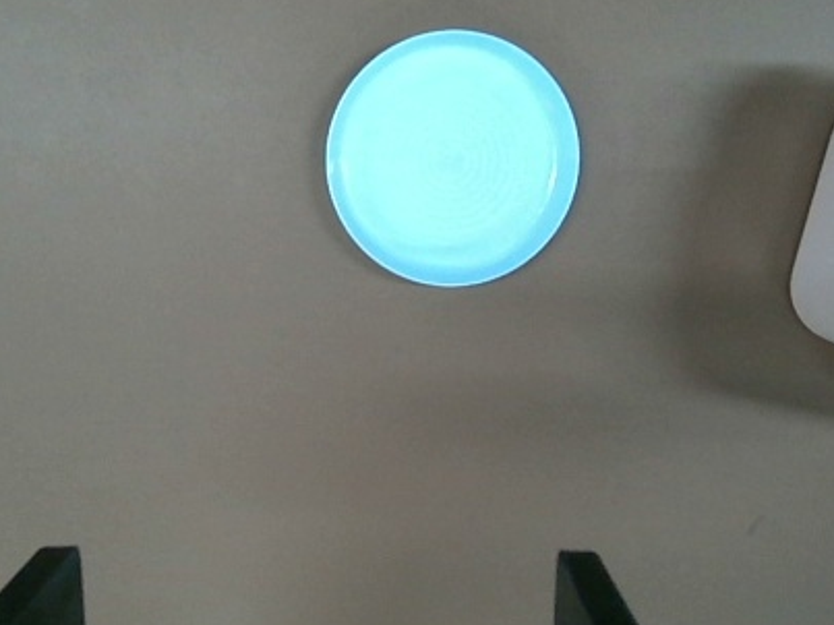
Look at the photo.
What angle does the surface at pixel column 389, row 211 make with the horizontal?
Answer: 2°
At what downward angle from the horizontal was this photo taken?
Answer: 79°
